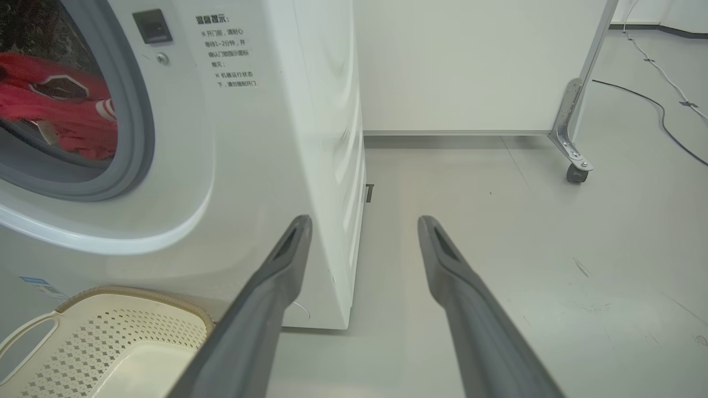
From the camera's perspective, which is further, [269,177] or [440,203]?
[440,203]

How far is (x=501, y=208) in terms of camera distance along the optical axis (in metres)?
0.678

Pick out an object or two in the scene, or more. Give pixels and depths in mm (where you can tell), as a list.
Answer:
- dark cable [662, 121]
- caster [575, 171]: 701 mm

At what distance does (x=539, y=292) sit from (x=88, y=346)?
784 millimetres

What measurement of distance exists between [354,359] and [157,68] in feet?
1.476

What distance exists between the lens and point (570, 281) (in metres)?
0.508

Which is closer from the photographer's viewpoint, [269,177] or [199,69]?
[199,69]

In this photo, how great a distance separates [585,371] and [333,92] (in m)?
0.551

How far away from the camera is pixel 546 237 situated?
59.5cm

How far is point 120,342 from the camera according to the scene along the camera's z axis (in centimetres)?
45.2

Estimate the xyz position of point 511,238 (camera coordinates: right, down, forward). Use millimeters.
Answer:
(358, 45, 602)

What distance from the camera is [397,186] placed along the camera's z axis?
0.785 meters

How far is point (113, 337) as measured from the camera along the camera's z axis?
443mm

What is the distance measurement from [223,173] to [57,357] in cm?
42.5

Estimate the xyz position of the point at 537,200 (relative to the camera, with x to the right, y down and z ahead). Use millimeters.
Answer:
(476, -47, 684)

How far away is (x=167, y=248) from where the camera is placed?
329mm

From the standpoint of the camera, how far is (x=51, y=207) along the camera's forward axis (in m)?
0.327

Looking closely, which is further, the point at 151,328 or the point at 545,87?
the point at 545,87
